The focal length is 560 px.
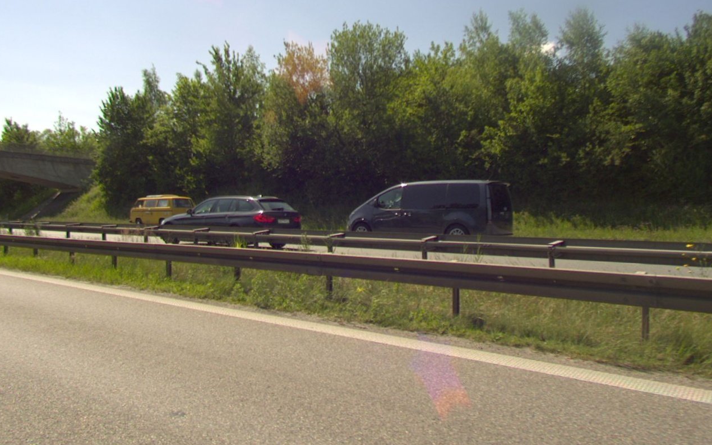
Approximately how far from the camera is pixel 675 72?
26942 mm

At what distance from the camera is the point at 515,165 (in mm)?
30422

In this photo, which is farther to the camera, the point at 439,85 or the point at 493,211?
the point at 439,85

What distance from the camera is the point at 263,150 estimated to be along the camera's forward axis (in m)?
41.5

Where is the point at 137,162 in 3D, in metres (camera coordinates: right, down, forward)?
(-21.00, -5.60, 51.74)

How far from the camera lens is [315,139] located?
3511 centimetres

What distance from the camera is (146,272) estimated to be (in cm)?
1111

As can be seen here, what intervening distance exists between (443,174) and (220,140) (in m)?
21.7

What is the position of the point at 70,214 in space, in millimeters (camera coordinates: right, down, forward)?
(-30851, -811, 57743)

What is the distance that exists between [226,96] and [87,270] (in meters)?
37.4

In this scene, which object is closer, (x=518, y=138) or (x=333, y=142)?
(x=518, y=138)

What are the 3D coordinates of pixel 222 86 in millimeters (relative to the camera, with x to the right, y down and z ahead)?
(-11193, -11041, 45408)

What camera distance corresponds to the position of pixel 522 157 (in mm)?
30170

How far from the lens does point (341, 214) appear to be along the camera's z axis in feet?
44.6

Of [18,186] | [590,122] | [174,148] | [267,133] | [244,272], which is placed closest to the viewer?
[244,272]

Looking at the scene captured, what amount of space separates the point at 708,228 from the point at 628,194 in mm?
3911

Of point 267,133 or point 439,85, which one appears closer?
point 439,85

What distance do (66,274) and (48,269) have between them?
85cm

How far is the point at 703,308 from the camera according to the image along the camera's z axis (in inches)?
216

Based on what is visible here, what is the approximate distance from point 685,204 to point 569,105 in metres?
7.48

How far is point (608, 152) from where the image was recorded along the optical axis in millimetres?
27744

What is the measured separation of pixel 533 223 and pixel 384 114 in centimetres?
2027

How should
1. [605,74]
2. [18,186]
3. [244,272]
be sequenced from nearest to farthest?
[244,272]
[605,74]
[18,186]
